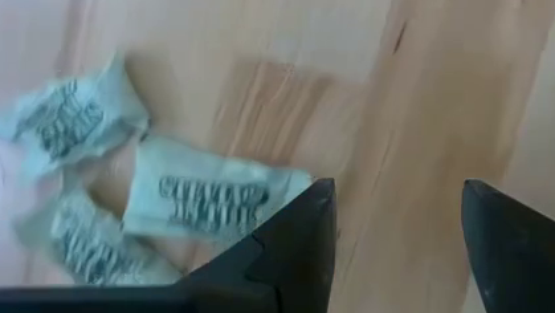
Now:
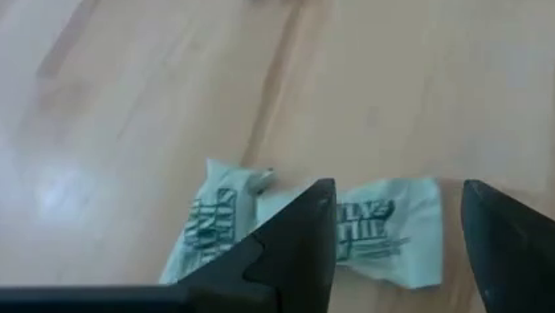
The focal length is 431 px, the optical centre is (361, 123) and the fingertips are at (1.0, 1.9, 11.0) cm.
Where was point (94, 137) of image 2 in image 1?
out of view
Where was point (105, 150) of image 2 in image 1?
out of view
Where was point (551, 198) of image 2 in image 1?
[372, 89]
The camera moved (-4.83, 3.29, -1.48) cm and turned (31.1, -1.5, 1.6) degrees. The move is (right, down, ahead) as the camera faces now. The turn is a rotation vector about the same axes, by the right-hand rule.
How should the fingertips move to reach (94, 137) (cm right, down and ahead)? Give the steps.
Same point in image 1: out of view, so can't triangulate
Estimated depth ~ 16.7 cm
Right of the camera ~ -10.5 cm
Down from the camera ~ 0.6 cm
From the fingertips = (right, down, depth) - fingertips = (-10.5, 0.6, 16.7) - (1.0, 1.9, 11.0) = (-11.5, -1.3, 5.7) cm
Is that point where the fingertips would close? no
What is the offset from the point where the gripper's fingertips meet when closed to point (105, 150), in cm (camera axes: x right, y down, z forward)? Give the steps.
Same point in image 1: out of view, so can't triangulate
Estimated depth ~ 16.3 cm
Right of the camera = (x - centre x) * depth / focal length = (105 - 361) * 16.3 / 431 = -9.7 cm
Down from the camera = (y - centre y) * depth / focal length = (150 - 123) * 16.3 / 431 = 1.0 cm
From the fingertips = (right, down, depth) - fingertips = (-9.7, 1.0, 16.3) - (1.0, 1.9, 11.0) = (-10.7, -0.9, 5.3) cm
Is that point where the fingertips would close? no
